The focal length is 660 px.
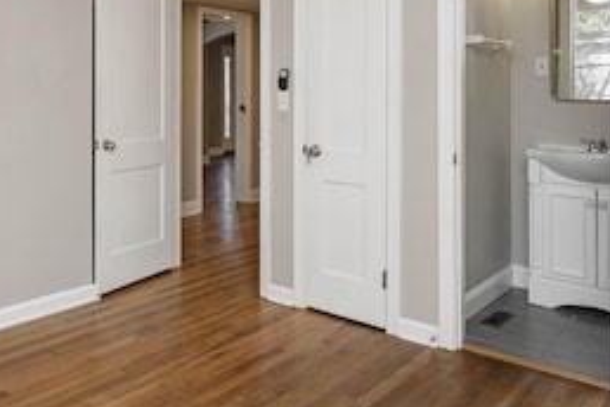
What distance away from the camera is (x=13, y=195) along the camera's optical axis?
3.46 metres

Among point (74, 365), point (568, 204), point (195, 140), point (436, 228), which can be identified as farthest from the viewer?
point (195, 140)

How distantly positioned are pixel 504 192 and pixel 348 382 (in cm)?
204

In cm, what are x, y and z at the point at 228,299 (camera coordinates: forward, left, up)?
(428, 51, -59)

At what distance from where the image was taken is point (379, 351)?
12.1ft

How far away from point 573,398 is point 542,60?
7.49ft

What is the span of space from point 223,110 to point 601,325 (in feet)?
27.9

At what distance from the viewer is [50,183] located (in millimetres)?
3689

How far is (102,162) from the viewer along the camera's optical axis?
4005 millimetres

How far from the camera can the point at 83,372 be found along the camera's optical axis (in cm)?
305

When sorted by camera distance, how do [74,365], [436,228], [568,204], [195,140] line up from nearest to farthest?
[74,365] → [436,228] → [568,204] → [195,140]

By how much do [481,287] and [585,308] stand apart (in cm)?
60

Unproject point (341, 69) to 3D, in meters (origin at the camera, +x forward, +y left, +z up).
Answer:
(3.87, -0.19, 0.77)

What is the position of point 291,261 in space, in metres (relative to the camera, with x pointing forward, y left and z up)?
(4.23, 0.12, -0.34)

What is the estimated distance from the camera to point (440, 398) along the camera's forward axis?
3212mm

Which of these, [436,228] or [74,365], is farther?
[436,228]

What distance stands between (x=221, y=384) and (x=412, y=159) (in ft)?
5.00

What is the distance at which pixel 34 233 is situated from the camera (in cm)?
362

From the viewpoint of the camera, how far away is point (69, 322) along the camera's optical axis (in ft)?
12.0

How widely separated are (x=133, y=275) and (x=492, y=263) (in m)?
2.26

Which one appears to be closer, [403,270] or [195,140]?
[403,270]

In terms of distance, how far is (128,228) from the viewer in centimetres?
431

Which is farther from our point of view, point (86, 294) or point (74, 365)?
point (86, 294)
